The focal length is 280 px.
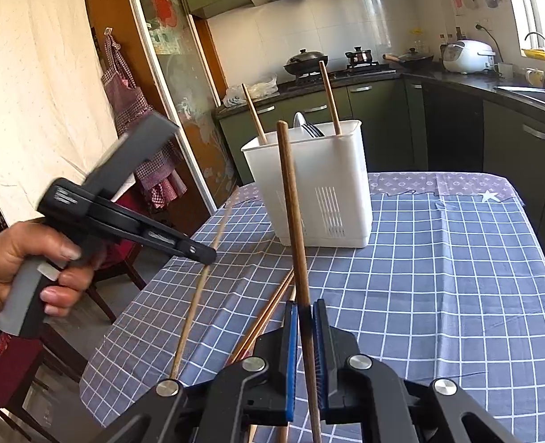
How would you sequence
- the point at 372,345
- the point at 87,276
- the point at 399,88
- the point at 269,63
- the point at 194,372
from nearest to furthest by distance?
the point at 87,276 < the point at 372,345 < the point at 194,372 < the point at 399,88 < the point at 269,63

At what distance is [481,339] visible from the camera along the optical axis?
0.603 feet

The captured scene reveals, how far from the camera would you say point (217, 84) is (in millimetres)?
1922

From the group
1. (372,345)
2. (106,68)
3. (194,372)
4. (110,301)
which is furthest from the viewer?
(110,301)

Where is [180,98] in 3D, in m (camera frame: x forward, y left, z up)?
(1.349, 0.516, 0.677)

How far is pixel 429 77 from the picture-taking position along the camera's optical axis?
112.5 cm

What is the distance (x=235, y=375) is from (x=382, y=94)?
189.1cm

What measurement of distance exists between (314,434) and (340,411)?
148mm

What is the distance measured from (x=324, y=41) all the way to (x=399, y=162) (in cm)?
116.2

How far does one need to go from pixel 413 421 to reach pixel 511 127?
101.3 centimetres

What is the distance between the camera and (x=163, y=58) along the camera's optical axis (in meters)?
1.196

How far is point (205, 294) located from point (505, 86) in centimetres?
130.0

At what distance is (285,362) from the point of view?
0.261 feet

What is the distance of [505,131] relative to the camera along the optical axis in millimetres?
661

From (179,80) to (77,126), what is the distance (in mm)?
648

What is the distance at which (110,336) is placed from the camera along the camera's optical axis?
1.165 feet

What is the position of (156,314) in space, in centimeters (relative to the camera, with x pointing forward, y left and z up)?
(37.0, 17.8, -13.5)

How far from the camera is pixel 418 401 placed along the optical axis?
0.058 metres

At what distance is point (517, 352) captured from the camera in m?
0.153

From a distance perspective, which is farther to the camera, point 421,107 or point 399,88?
point 399,88

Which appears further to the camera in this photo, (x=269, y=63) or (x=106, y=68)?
(x=269, y=63)

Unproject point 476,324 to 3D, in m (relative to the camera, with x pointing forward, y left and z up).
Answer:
(0.199, -0.197, -0.097)

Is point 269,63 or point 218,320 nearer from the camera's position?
point 218,320
